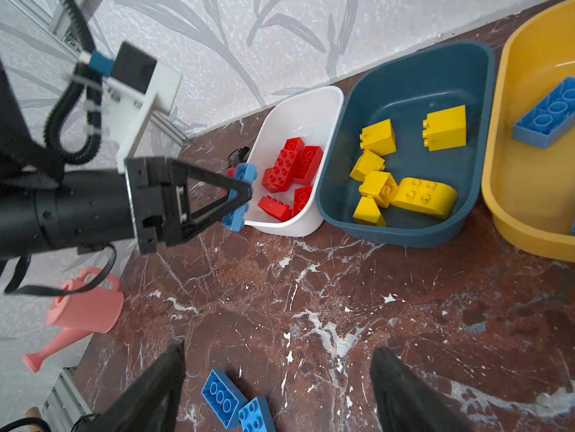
If a person looks straight into the lens, is the blue lego at x=540, y=132 on their left side relative to the blue brick at x=219, y=389?
yes
Keeping the blue brick at x=219, y=389 visible while masking the blue lego at x=540, y=132, from which side of the image should a card slide in: left or right?
right
Which way should the yellow tub at x=552, y=182 slide to get farther from the centre of the photo, left or right?
right
